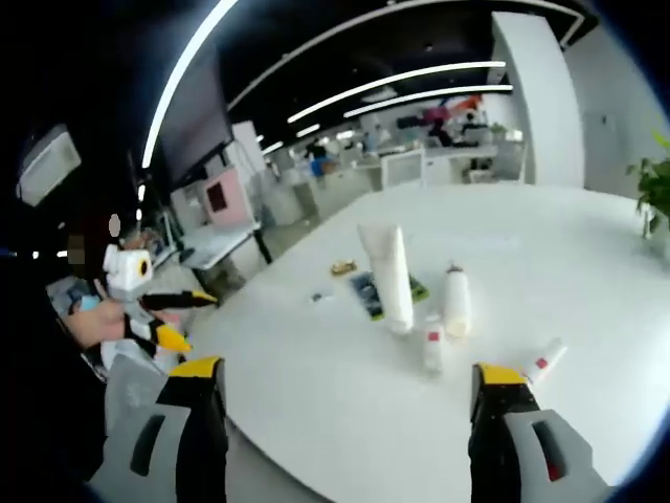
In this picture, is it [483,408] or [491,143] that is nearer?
[483,408]

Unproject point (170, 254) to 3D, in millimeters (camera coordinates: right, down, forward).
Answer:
(-1179, -59, 1119)

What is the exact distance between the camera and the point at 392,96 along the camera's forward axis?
400.4 cm

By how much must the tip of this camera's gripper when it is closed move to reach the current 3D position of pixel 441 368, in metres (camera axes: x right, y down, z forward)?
(0.104, 0.076, 0.110)

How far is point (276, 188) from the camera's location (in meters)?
3.599

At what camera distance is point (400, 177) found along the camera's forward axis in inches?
70.89

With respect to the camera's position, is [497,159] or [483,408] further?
[497,159]

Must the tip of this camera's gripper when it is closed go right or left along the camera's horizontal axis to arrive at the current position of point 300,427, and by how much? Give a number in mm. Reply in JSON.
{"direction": "left", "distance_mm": 75}

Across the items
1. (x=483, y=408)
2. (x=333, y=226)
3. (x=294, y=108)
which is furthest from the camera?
(x=294, y=108)

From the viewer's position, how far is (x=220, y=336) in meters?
0.459

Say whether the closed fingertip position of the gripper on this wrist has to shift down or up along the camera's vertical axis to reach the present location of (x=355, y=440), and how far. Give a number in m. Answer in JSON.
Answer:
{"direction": "down", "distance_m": 0.157}

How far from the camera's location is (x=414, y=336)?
0.323 metres

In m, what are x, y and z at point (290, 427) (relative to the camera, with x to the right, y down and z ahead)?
(-0.080, 0.225, 0.236)

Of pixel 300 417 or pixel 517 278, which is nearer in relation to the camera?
pixel 300 417

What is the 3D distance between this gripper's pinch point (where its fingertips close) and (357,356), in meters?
0.214

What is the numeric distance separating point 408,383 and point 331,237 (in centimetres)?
61.3

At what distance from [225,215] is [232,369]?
64.9 cm

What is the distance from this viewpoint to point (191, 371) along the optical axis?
77 millimetres

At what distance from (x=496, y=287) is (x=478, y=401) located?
0.348 m

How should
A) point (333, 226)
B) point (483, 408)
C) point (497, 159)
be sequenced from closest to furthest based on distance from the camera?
point (483, 408) → point (333, 226) → point (497, 159)

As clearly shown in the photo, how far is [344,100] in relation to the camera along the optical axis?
428.1cm

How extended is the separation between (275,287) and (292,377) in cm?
32.0

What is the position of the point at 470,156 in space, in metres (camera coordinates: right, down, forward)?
(1.298, -1.131, 1.914)

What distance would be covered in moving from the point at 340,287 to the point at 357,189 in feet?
8.261

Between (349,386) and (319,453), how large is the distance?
108 millimetres

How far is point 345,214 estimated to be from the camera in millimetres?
999

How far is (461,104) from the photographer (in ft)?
12.002
